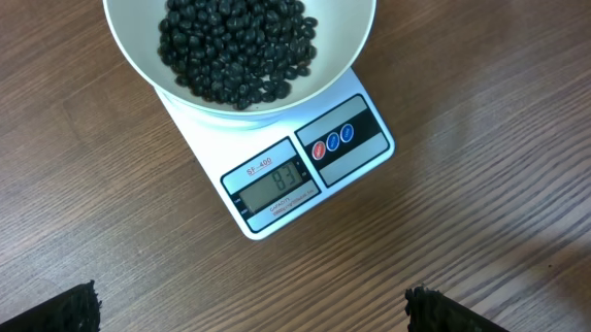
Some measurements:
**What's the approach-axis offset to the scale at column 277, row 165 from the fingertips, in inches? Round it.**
7

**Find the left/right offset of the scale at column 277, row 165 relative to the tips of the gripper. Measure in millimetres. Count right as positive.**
+14

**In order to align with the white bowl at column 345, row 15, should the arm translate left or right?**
right

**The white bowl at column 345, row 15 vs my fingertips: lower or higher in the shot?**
higher

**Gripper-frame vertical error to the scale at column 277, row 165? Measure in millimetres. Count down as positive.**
+35

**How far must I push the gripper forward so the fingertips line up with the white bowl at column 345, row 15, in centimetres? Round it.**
20

